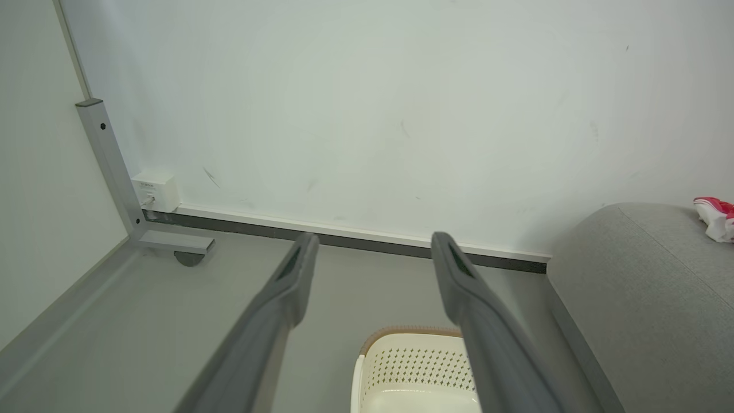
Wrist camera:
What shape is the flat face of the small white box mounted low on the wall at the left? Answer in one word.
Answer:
Square
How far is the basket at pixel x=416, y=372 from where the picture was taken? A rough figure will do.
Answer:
52 cm.
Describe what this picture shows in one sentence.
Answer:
Two grey gripper fingers reach out over a grey floor with a cream perforated basket, in front of a scuffed white wall, with a white panel on a metal frame at the left and a grey upholstered piece holding a red and white item at the right.
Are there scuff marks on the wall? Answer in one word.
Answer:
Yes
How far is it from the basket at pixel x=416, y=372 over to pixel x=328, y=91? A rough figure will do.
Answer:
59 cm.
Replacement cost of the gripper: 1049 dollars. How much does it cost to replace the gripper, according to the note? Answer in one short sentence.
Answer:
Replacing the gripper costs 1049 dollars.
